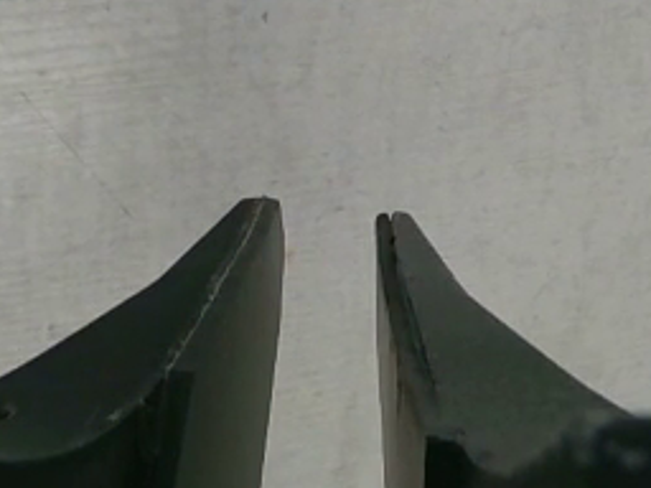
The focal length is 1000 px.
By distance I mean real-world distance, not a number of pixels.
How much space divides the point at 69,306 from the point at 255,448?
164mm

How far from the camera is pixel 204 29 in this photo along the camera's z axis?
25.9 cm

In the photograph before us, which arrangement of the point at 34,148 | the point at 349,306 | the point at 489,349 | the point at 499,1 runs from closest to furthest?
the point at 489,349
the point at 34,148
the point at 499,1
the point at 349,306

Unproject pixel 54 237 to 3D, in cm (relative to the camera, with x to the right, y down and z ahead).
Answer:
(-7.3, -0.2, 27.3)

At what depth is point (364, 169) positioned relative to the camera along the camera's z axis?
0.296 meters

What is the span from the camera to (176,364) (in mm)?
89

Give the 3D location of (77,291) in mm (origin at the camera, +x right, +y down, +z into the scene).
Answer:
(-68, 12, 283)

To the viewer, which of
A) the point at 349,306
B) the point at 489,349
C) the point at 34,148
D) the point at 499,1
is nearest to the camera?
the point at 489,349

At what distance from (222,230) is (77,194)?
5.75 inches

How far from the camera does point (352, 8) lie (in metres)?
0.270

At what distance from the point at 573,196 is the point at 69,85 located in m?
0.167

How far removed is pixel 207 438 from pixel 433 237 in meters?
0.232

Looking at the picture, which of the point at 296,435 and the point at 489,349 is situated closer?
the point at 489,349

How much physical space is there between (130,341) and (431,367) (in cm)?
2.8

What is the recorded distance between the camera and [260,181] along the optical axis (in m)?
0.287

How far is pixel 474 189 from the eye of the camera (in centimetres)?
31.4

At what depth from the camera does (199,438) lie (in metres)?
0.088

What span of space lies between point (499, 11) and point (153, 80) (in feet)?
0.335

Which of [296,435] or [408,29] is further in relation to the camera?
[296,435]

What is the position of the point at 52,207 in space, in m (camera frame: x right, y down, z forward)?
(-0.072, -0.010, 0.268)

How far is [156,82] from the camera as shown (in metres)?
0.261

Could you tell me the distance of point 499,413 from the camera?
0.077 metres
